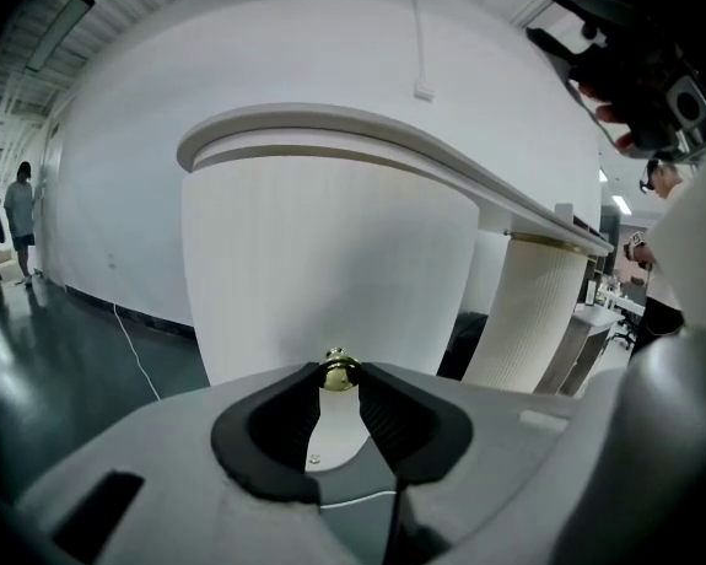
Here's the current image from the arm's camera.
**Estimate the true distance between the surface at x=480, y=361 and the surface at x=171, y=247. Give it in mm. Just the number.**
1456

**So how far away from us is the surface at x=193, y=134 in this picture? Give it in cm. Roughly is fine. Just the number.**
11

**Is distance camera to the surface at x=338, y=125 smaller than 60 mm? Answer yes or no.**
no

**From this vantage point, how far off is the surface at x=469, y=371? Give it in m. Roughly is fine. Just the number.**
0.66

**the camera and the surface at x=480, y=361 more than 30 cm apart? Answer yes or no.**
yes

